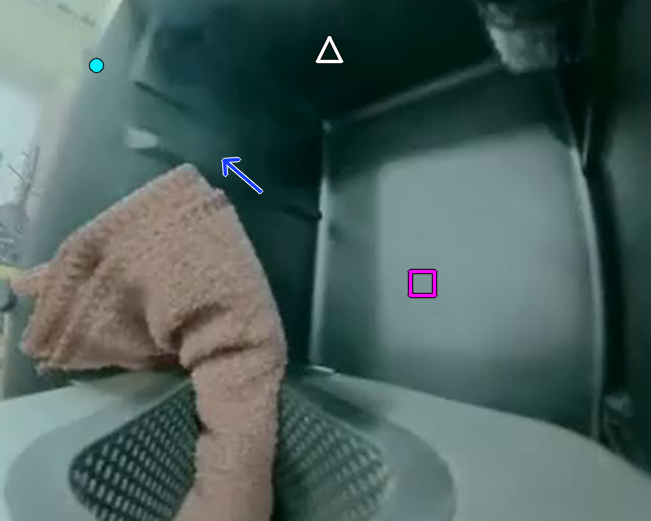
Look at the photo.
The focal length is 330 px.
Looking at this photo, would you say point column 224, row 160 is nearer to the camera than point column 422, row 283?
Yes.

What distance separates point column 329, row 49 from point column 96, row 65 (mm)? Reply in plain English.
Roughly 229 mm.

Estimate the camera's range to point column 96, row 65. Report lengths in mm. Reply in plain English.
I'd say 198 mm.

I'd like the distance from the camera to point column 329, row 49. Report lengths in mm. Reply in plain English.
Roughly 302 mm.

